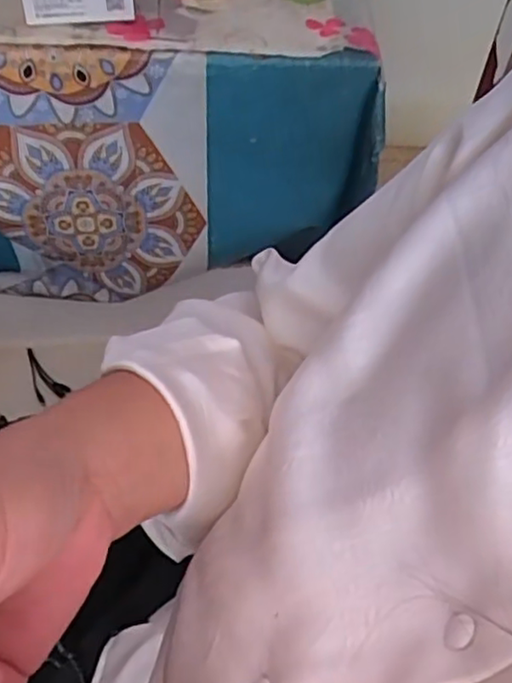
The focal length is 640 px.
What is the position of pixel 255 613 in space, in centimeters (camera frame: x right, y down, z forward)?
(0.0, 9.8, 23.3)

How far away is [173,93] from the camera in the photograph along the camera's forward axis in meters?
0.719

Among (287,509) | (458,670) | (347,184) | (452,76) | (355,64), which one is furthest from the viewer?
(452,76)

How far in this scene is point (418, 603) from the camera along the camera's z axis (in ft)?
0.676

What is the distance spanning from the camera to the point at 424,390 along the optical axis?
0.234 m

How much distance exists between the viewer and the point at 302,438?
0.857 ft

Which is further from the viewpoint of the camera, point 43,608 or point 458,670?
point 43,608

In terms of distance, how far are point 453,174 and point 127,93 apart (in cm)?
56.2

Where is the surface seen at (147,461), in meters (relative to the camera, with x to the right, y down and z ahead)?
(-0.044, 0.048, 0.260)

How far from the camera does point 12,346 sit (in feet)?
3.361

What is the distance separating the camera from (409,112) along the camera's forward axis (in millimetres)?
1382

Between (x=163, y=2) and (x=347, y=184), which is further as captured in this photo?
(x=347, y=184)

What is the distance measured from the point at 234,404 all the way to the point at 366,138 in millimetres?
560

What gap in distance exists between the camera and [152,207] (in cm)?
83.3

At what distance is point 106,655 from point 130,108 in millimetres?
583

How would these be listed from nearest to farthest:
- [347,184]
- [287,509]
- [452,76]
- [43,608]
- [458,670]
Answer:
[458,670] < [43,608] < [287,509] < [347,184] < [452,76]

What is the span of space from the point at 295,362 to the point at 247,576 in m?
0.133

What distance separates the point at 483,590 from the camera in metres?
0.197

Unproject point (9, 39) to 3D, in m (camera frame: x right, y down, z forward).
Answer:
(-0.268, -0.328, 0.682)

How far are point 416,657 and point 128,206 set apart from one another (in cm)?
72.2

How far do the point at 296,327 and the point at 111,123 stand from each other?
51.5 cm

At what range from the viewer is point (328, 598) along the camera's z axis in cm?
22.1

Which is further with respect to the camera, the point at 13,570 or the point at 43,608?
the point at 43,608
